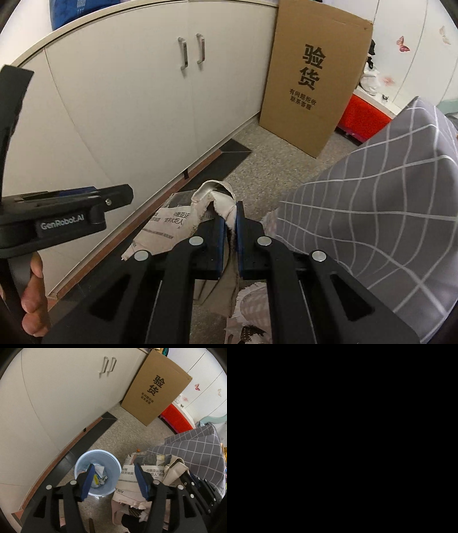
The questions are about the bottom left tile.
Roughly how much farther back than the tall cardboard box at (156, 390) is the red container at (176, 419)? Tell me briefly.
Roughly 14.3 inches farther from the camera.
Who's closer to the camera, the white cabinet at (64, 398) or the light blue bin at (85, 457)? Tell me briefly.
Pretty sure it's the white cabinet.
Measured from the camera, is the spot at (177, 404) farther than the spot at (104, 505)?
Yes
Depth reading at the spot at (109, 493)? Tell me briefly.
The spot at (109, 493) sits about 15.0 inches away.
